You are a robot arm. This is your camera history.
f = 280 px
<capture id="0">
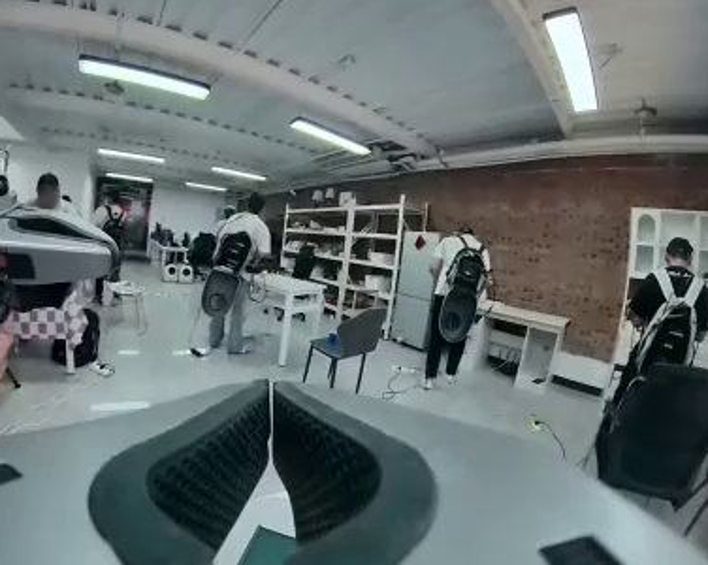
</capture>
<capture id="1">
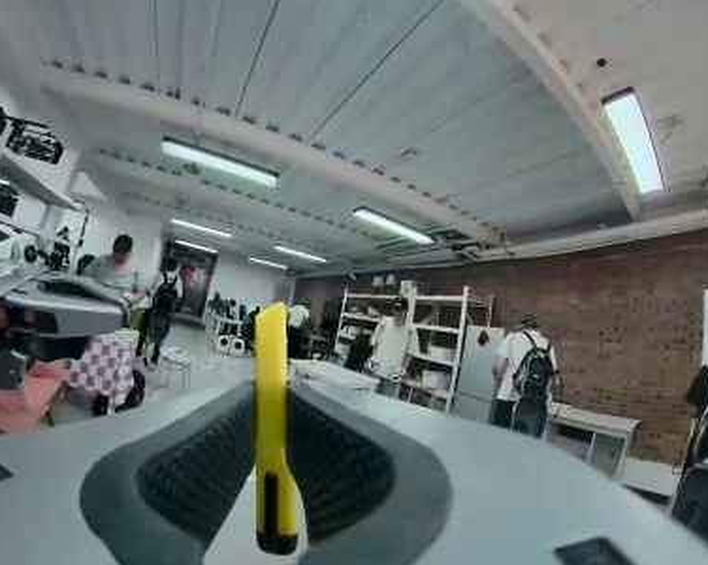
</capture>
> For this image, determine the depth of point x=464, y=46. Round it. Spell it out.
one hundred forty-six centimetres
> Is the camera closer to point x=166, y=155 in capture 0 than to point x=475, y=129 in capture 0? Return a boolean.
false
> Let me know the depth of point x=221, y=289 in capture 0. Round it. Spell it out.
two hundred seventy-three centimetres
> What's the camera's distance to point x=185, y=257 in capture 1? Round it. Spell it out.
five hundred thirty-three centimetres
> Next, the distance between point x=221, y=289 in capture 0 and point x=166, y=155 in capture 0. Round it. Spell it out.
three hundred eighty-three centimetres
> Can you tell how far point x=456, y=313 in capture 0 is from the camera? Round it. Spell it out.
two hundred seventy-seven centimetres
